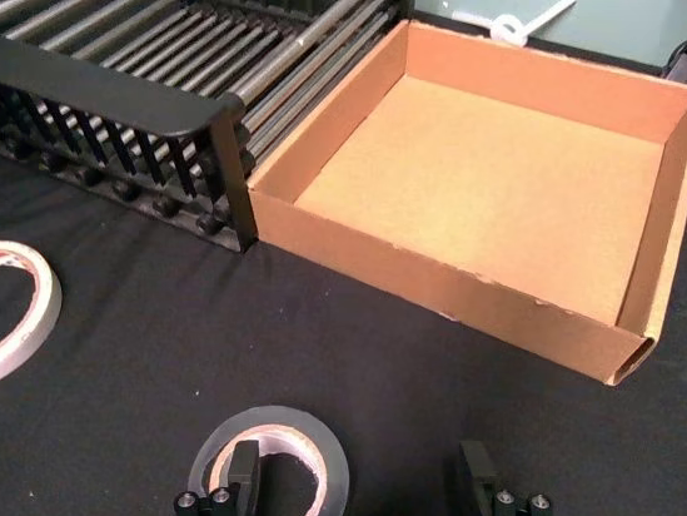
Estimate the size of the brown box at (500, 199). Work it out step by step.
Physical size ≈ 20.0 cm
Edges: (280, 146), (679, 242)
Size in the image = sqrt((679 - 280)^2 + (242 - 146)^2) = 410 px
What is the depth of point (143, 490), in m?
0.203
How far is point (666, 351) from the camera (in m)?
0.232
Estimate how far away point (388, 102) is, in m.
0.356
